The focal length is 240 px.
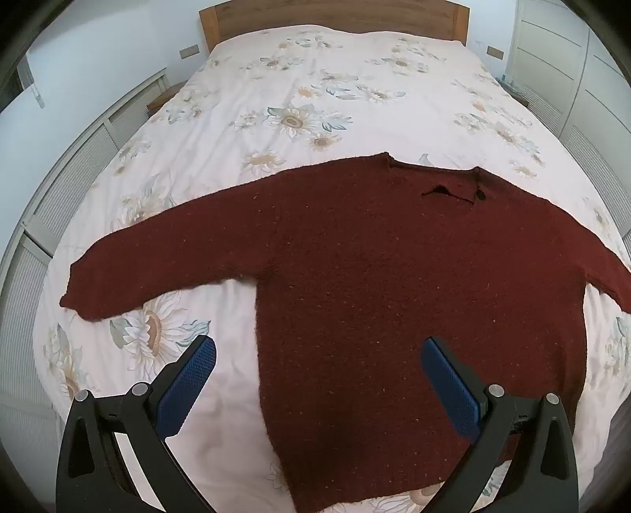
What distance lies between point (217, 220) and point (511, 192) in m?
0.494

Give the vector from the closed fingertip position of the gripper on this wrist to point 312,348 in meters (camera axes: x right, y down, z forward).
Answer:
(-0.004, 0.049, 0.106)

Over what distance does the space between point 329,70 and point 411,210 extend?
748 millimetres

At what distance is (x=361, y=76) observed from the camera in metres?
0.639

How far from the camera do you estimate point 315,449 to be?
184mm

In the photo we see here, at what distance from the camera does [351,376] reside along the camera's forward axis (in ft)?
0.718

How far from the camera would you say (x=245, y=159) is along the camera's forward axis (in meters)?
0.404

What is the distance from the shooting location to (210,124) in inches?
20.12

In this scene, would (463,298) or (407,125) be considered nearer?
(463,298)

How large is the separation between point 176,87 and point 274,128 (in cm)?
161.5

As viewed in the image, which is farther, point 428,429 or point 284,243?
point 284,243

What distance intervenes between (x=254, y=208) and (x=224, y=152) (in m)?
0.198

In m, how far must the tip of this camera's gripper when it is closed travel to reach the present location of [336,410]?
0.129

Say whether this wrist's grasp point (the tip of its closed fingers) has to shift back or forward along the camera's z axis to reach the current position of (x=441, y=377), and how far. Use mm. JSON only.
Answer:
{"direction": "back", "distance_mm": 46}

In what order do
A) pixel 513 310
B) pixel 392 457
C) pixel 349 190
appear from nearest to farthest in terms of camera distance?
pixel 392 457 → pixel 513 310 → pixel 349 190

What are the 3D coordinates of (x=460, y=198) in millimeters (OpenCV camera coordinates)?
(221, -103, 316)

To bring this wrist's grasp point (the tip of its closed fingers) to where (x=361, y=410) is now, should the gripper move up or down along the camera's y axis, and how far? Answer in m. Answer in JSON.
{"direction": "down", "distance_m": 0.105}

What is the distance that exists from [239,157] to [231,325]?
0.314 metres

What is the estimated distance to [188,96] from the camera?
0.697 metres

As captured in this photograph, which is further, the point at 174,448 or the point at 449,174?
the point at 449,174

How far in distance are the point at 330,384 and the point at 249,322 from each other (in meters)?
0.112

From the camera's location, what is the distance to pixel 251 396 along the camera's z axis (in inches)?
8.79

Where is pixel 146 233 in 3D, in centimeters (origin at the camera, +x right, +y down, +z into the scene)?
(-28.5, -5.4, 33.2)

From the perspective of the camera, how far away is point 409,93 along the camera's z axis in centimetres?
54.8

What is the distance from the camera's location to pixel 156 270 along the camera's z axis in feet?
0.968

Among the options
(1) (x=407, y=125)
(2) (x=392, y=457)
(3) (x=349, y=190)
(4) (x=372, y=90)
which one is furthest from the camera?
(4) (x=372, y=90)

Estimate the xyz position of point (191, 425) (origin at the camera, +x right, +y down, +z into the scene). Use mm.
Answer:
(-141, 181, 203)
